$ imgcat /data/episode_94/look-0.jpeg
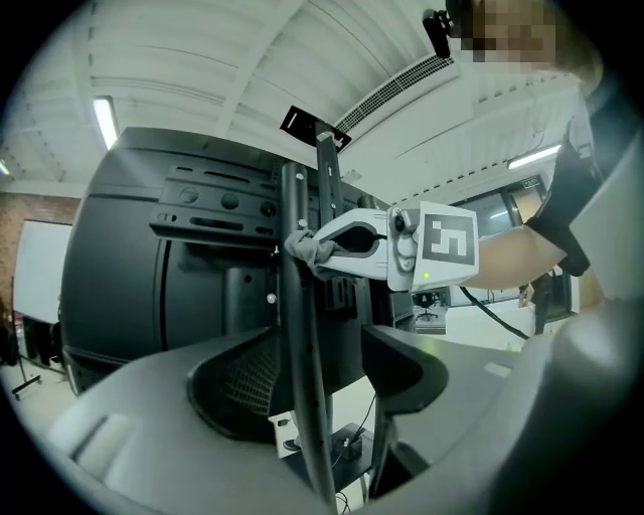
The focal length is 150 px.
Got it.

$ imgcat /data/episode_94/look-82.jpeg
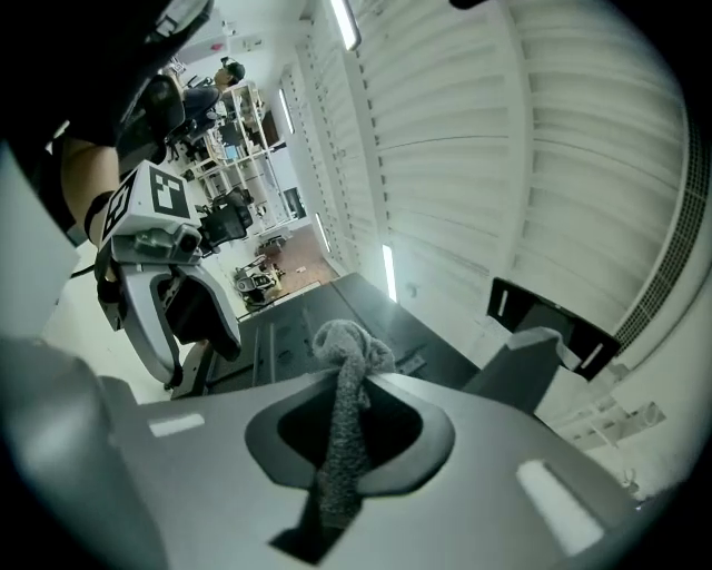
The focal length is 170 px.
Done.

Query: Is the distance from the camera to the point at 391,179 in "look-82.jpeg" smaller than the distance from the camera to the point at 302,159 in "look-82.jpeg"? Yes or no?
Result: Yes.
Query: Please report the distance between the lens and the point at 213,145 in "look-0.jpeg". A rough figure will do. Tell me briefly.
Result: It's roughly 310 millimetres from the lens.
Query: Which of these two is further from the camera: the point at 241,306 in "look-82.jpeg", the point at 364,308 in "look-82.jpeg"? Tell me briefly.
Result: The point at 241,306 in "look-82.jpeg" is deeper.
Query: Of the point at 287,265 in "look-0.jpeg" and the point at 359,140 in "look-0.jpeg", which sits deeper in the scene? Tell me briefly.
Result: The point at 359,140 in "look-0.jpeg" is further away.
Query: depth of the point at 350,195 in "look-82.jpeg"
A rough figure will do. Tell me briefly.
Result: Depth: 3045 millimetres.
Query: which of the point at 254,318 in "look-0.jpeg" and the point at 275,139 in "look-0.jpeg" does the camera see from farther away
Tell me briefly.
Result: Probably the point at 275,139 in "look-0.jpeg".
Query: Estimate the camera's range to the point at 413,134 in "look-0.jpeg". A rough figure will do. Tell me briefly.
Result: Around 1148 millimetres.
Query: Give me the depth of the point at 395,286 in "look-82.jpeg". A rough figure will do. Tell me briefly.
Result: Estimated at 2172 millimetres.
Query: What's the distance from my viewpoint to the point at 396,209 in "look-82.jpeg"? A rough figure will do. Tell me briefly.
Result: Around 2115 millimetres.
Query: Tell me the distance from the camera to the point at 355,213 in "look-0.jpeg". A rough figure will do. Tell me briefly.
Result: Estimated at 191 millimetres.
